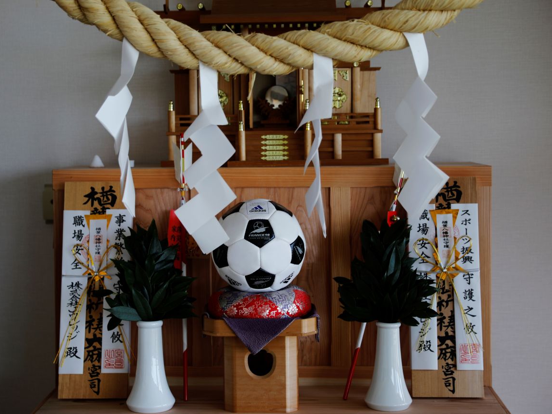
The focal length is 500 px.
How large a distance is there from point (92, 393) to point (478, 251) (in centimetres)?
117

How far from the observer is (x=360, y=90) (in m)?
1.62

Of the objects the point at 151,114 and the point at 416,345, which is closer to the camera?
the point at 416,345

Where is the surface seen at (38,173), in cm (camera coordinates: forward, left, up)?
(180, 85, 12)

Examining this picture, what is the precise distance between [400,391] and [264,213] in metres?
0.59

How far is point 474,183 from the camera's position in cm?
144

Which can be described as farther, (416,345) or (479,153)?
(479,153)

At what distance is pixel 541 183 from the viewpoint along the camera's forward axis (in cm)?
175

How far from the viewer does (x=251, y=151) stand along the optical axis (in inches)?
61.3

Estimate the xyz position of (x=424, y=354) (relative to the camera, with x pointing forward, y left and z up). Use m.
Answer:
(1.40, -0.41, -0.41)

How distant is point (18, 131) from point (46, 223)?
34 centimetres

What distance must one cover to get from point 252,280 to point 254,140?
0.48 metres

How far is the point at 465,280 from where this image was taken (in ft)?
4.65

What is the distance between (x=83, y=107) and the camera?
1784 millimetres

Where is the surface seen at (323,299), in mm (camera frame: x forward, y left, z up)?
(1525, -144, -281)

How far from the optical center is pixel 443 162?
1.73m

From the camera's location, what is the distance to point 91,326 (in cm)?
144

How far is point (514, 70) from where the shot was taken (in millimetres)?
1730

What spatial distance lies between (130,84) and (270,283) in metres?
0.93

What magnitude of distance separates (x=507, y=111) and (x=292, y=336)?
110cm

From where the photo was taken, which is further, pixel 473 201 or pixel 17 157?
pixel 17 157
